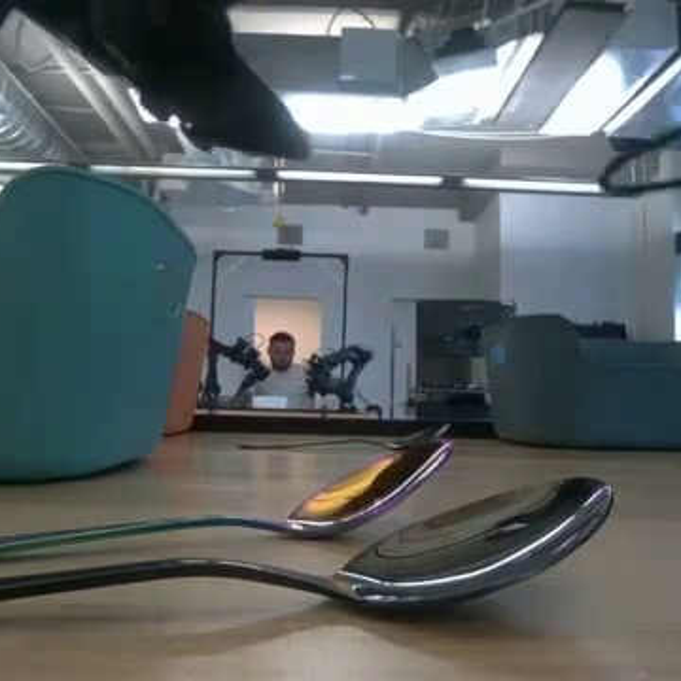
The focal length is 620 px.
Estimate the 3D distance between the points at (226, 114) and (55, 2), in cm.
11.7
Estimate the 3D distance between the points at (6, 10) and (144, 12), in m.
0.165
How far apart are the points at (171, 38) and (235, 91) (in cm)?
4.1
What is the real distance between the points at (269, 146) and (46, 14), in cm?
14.4
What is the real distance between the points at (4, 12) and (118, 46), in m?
0.163
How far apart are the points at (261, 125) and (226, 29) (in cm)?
5.1
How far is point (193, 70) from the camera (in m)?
0.330
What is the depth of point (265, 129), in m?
0.344
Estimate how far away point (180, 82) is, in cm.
32.5
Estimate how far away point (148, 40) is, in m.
0.339
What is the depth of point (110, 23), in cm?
27.4
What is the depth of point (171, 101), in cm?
32.7
